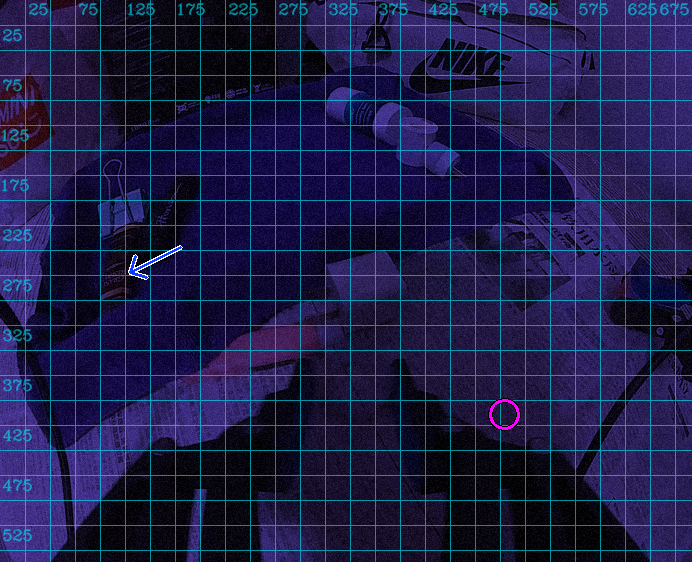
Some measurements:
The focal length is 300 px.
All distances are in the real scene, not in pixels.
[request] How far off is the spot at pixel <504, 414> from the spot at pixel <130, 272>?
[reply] Close to 8.2 inches.
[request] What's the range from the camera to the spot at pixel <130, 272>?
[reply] 5.7 inches, roughly.
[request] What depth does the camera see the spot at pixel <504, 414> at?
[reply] 4.4 inches.
